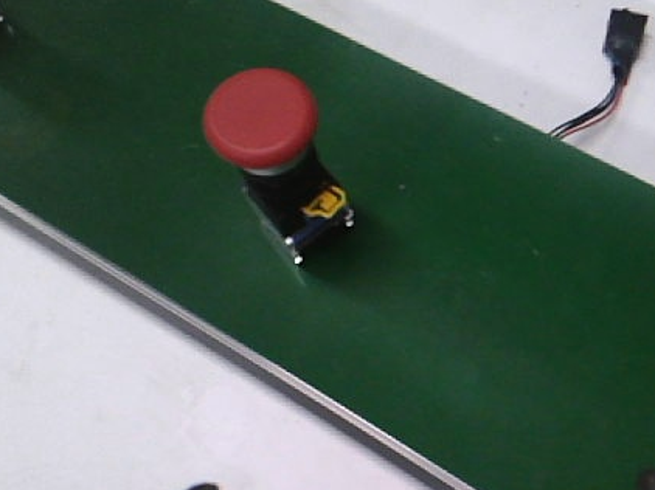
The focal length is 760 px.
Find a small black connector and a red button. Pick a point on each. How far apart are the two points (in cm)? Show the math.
Small black connector: at (624, 28), depth ≈ 41.4 cm
Red button: at (263, 113), depth ≈ 23.7 cm
Difference in the image plane ≈ 18.4 cm
Depth difference = 41.4 - 23.7 = 17.7 cm
Straight-line distance = √(difference in the image plane² + depth difference²) = √(18.4² + 17.7²) = 25.5 cm
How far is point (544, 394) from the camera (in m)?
0.29
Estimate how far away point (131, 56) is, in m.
0.35
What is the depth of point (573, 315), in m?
0.30
